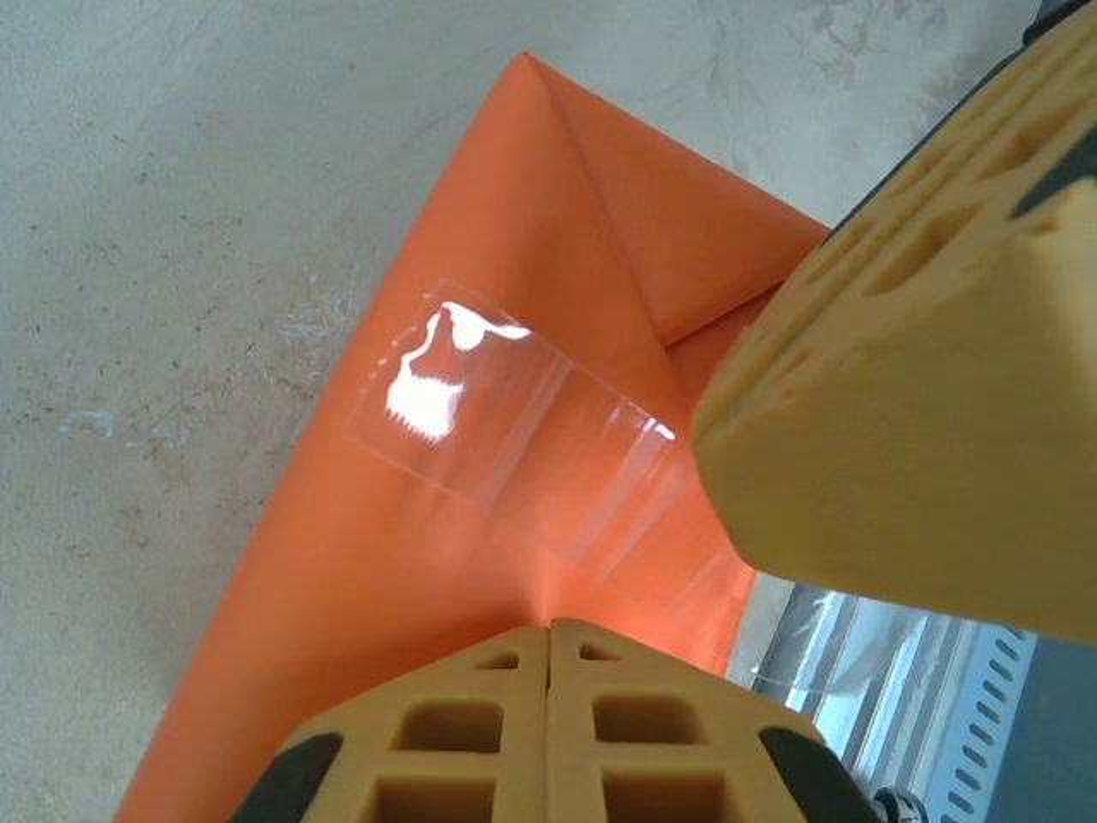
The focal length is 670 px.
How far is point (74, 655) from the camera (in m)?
0.195
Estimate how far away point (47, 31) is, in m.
0.215
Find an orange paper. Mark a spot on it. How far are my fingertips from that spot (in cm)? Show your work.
Where the fingertips would meet: at (547, 651), depth ≈ 9.4 cm
Orange paper: at (592, 230), depth ≈ 10.1 cm
Forward = object depth - fingertip depth = 10.1 - 9.4 = 0.7 cm
Right of the fingertips ≈ 0.7 cm
Down from the fingertips ≈ -6.1 cm
Distance = sqrt(forward^2 + right^2 + down^2) = sqrt(0.7^2 + 0.7^2 + (-6.1)^2) = 6.2 cm
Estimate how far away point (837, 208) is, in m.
0.332
